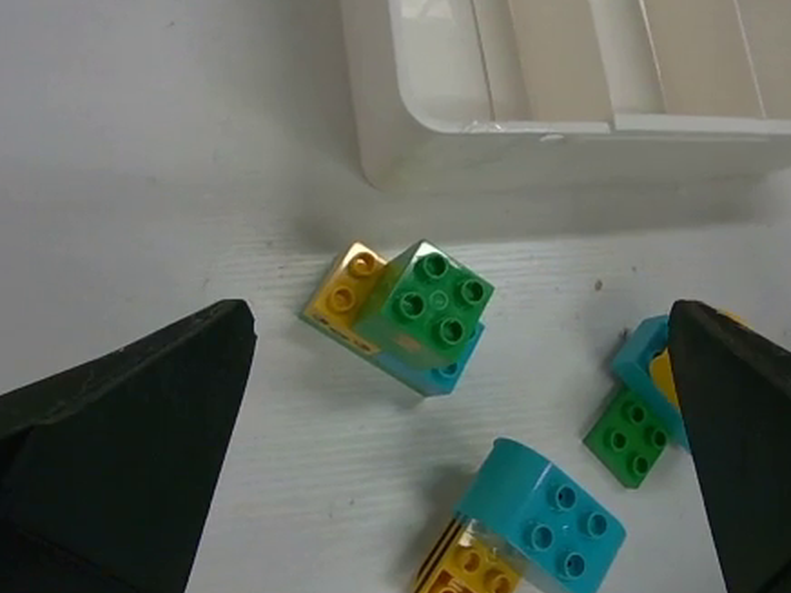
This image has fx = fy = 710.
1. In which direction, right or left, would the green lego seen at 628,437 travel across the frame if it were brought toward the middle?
left
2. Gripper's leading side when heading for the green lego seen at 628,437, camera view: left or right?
right
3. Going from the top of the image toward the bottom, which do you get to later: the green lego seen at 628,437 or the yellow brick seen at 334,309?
the green lego
